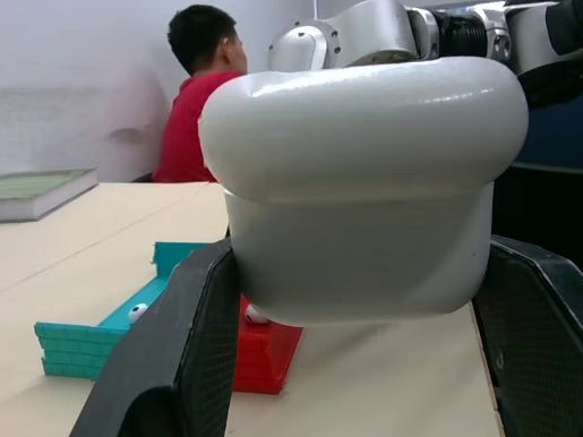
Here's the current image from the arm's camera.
Operator: What's the camera depth reading for pixel (418, 187)? I need it in cm. No need to be exact. Just the number.
Robot: 7
Operator: Now determine: pixel (68, 202) or pixel (435, 263), which is farther from the camera?
Robot: pixel (68, 202)
Operator: 10 centimetres — is pixel (460, 105) closer than that to the camera? Reply YES or NO.
Robot: YES
Operator: depth from camera for pixel (280, 226)
I need it in cm. No need to be exact. Just the number.
Robot: 8
Operator: How far is pixel (375, 288) from me, looking through this camera? I need it in cm. No need to be exact. Just the number.
Robot: 9
Operator: Depth to pixel (445, 104), please. I need it in cm. No need to be exact. Just the number.
Robot: 7
Operator: Give me the direct distance from pixel (435, 263) to pixel (460, 105). I need it in cm. No need to be exact. Just the number.
Robot: 3
Operator: How much is the distance from pixel (68, 202) to pixel (280, 226)? I need it in cm. No need to be exact. Just the number.
Robot: 71
